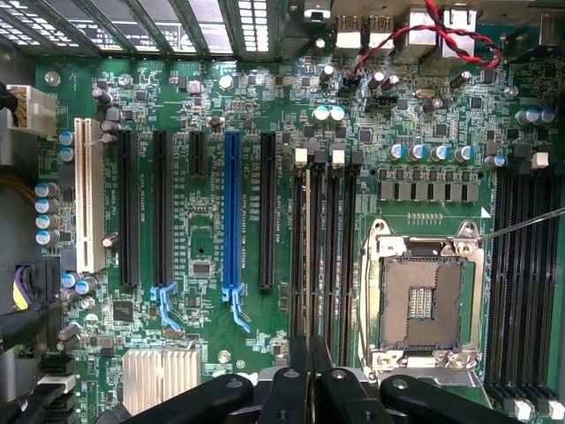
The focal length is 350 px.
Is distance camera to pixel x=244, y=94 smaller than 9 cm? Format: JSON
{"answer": false}
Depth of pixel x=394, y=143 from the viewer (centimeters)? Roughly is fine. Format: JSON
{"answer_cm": 21}
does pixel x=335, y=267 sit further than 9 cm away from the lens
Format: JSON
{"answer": true}
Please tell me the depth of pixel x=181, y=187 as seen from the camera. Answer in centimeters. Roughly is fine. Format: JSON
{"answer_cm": 21}
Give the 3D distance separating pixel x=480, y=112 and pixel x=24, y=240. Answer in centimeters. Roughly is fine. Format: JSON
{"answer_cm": 28}
